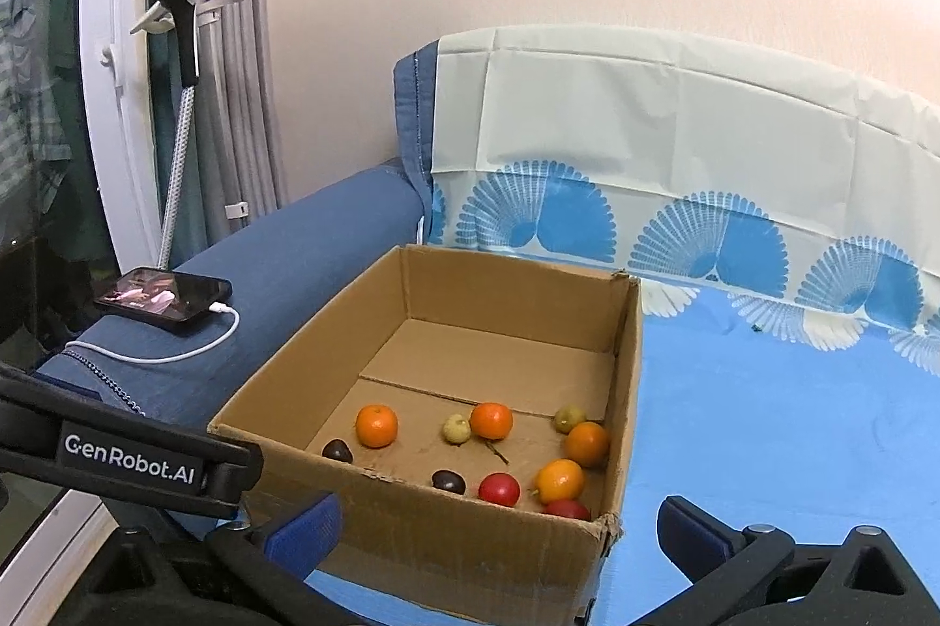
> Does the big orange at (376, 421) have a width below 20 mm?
no
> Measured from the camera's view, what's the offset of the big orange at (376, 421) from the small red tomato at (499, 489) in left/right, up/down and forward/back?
106 mm left; 47 mm up; 49 mm forward
